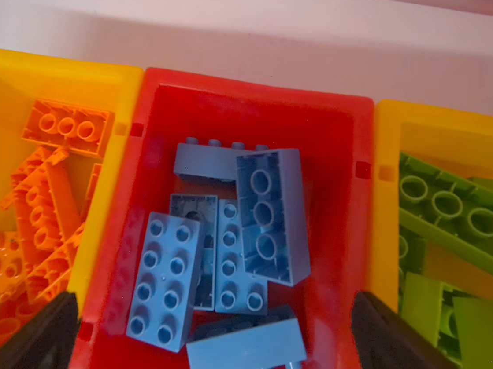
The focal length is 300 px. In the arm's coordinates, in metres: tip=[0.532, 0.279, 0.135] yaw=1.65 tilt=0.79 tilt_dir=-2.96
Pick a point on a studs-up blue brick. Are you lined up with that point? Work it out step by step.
Studs-up blue brick: pixel (167, 278)
Where the gripper would land if lowered vertically: (230, 282)
Offset right in the image ≈ -0.034 m
Offset up in the image ≈ 0.003 m
Image right, in the arm's axes = (cos(yaw), sin(yaw)) = (cos(1.65), sin(1.65)) = (-0.079, 0.997)
Image up, in the arm's axes = (-sin(yaw), cos(yaw)) = (-0.997, -0.079)
Move = offset right * image right + offset up * image up = -0.034 * (-0.079, 0.997) + 0.003 * (-0.997, -0.079) = (0.000, -0.034) m
Target = tip + move = (0.532, 0.279) + (0.000, -0.034) = (0.532, 0.245) m
Length of the move = sqrt(0.000^2 + (-0.034)^2) = 0.034 m
Lined up (within 0.02 m)? 0.034 >= 0.02, so no
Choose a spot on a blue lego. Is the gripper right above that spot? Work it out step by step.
Blue lego: pixel (240, 345)
Where the gripper would land if lowered vertically: (230, 282)
Offset right in the image ≈ 0.006 m
Offset up in the image ≈ -0.029 m
Image right, in the arm's axes = (cos(yaw), sin(yaw)) = (cos(1.65), sin(1.65)) = (-0.079, 0.997)
Image up, in the arm's axes = (-sin(yaw), cos(yaw)) = (-0.997, -0.079)
Move = offset right * image right + offset up * image up = 0.006 * (-0.079, 0.997) + (-0.029) * (-0.997, -0.079) = (0.028, 0.008) m
Target = tip + move = (0.532, 0.279) + (0.028, 0.008) = (0.560, 0.287) m
Length of the move = sqrt(0.028^2 + 0.008^2) = 0.029 m
Lined up (within 0.02 m)? 0.029 >= 0.02, so no
